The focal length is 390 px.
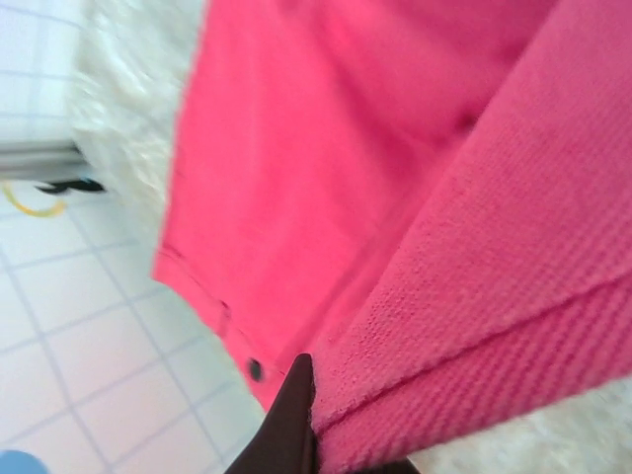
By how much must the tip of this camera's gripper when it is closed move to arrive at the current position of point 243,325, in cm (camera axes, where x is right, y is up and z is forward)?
(-7.2, -5.0, 28.4)

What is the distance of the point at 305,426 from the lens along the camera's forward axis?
0.062 m

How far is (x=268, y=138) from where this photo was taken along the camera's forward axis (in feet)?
0.983

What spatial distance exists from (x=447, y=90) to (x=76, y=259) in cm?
47.6

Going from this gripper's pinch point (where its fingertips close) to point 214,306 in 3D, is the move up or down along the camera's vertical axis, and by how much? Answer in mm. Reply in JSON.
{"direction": "down", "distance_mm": 35}

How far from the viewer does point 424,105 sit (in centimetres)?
22.4

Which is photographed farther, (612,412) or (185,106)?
(185,106)

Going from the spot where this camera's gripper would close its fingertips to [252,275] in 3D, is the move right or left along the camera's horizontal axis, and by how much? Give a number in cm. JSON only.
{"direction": "left", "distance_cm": 5.9}

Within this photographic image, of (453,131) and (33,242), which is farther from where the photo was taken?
(33,242)

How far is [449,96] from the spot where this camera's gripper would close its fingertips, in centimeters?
18.2

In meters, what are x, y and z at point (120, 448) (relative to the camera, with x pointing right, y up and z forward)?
(-0.199, -0.213, 0.392)

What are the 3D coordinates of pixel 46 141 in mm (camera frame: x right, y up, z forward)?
(-371, 137, 529)

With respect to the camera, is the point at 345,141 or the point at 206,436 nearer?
the point at 345,141

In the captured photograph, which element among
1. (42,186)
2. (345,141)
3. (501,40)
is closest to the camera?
(501,40)

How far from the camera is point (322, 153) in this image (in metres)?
0.272

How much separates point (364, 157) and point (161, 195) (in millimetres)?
263

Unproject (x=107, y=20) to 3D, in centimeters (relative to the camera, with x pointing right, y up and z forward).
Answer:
(-21.9, 23.3, 40.4)

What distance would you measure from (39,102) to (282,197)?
393mm

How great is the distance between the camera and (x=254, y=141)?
0.310 metres

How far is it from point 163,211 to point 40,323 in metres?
0.181

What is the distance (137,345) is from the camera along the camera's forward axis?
46.4cm

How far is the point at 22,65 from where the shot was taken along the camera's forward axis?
43.7 centimetres

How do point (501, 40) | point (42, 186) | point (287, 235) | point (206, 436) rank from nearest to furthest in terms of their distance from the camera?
1. point (501, 40)
2. point (287, 235)
3. point (206, 436)
4. point (42, 186)

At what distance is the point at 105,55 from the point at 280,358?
1.238 ft

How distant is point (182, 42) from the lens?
343mm

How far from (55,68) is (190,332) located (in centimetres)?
36.3

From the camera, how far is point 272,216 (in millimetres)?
321
